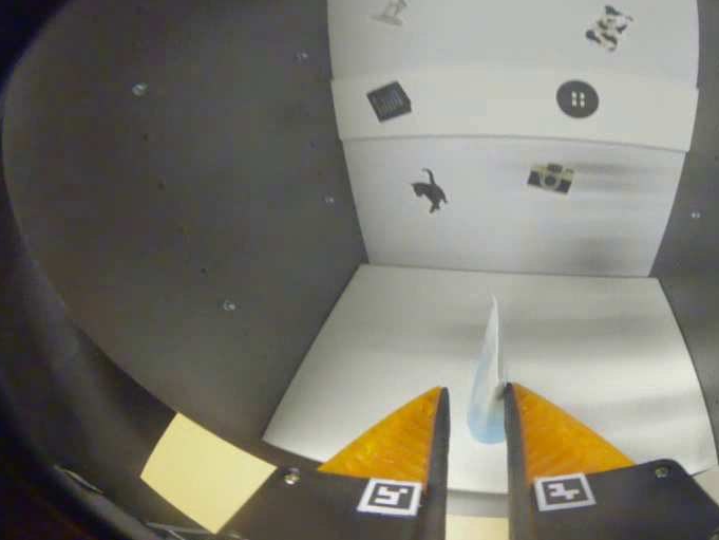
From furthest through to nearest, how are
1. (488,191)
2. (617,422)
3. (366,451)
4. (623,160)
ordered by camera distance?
(488,191) > (623,160) > (617,422) > (366,451)

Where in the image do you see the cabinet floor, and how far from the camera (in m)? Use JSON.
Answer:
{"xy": [428, 338], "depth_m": 0.288}

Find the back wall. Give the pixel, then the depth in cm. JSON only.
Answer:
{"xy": [512, 222], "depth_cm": 32.5}

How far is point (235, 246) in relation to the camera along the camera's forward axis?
23.2cm

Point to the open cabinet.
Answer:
(164, 211)

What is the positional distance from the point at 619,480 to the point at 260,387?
24.6 cm

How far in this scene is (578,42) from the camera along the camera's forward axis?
189 millimetres

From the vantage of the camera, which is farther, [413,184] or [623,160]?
[413,184]

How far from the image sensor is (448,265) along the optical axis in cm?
39.0

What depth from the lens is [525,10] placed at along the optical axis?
190 mm

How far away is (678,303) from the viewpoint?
0.701ft

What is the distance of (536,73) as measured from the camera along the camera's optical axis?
0.225 meters

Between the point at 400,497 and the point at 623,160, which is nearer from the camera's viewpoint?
the point at 400,497

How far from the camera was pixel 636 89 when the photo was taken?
0.616 feet

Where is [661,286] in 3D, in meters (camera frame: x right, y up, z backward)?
(0.301, -0.024, -0.253)

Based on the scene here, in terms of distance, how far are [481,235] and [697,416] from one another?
0.960 ft

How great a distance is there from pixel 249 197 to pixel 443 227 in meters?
0.212

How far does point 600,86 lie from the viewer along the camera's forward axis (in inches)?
8.02

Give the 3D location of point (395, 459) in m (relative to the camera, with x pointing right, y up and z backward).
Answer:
(0.006, -0.067, -0.093)

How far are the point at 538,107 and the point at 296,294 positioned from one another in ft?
0.934
